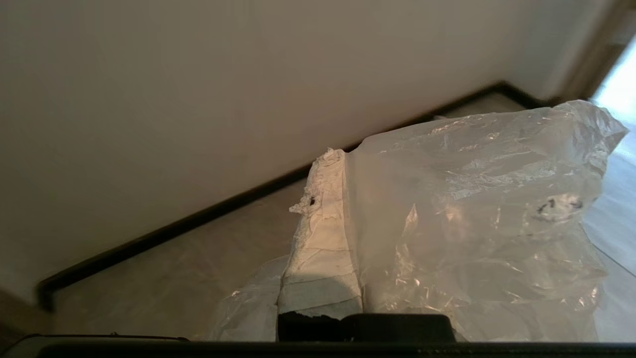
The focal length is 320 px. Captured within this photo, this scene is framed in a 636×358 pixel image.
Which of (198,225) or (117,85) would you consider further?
(198,225)

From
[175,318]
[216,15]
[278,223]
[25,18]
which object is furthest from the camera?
[278,223]

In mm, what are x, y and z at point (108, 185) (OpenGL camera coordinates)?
(-433, -15, -661)

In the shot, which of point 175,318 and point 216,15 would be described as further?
point 175,318

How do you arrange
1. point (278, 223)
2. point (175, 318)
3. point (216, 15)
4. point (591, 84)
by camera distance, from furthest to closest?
point (591, 84), point (278, 223), point (175, 318), point (216, 15)

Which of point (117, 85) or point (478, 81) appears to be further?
point (478, 81)

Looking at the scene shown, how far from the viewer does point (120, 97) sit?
1.815ft

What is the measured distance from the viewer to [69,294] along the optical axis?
775 mm

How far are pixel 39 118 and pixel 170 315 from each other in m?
0.478

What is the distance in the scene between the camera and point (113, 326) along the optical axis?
2.362 feet

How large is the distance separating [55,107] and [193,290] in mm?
477

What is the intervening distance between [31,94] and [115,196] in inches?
10.34

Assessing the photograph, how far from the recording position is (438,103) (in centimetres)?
113.3

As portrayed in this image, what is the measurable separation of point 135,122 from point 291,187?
477 mm

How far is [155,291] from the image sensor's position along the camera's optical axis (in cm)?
77.2

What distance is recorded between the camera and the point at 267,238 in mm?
861

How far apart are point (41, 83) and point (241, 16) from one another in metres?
0.324

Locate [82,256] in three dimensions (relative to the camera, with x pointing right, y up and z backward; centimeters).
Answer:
(-57.9, -19.1, -78.5)

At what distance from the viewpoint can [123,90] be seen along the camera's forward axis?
1.794 feet

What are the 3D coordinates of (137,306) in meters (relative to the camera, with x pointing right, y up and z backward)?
(-0.425, -0.299, -0.747)

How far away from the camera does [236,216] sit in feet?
2.988

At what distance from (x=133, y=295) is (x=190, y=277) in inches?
5.29

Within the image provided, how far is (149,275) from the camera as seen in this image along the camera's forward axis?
31.48 inches
